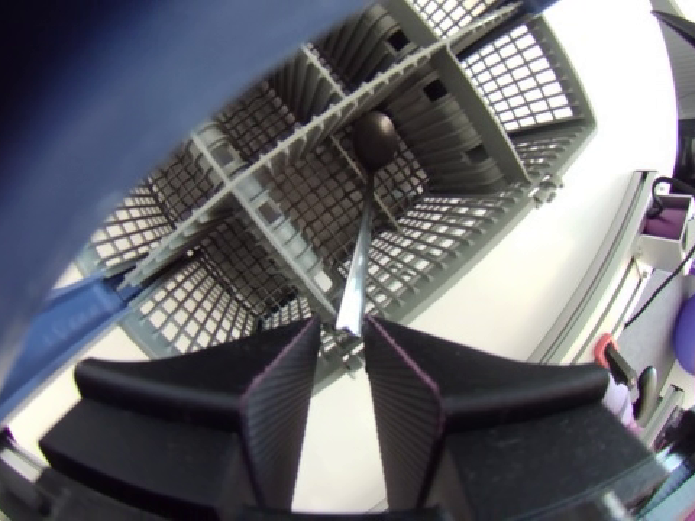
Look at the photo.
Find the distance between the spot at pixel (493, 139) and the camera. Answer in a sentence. From where the picture was taken, the spot at pixel (493, 139) is about 13.8 cm away.
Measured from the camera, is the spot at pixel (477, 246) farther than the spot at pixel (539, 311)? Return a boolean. False
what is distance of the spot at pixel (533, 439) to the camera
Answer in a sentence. The photo places the spot at pixel (533, 439) at a depth of 3.5 cm.
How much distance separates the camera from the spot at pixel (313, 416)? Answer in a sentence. The scene depth at the spot at pixel (313, 416) is 25.2 cm.
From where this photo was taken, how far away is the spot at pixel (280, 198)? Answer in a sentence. As far as I can tell, the spot at pixel (280, 198) is 21.2 cm from the camera.
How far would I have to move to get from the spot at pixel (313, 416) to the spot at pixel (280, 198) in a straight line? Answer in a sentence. Between the spot at pixel (313, 416) and the spot at pixel (280, 198), the distance is 17.7 cm.
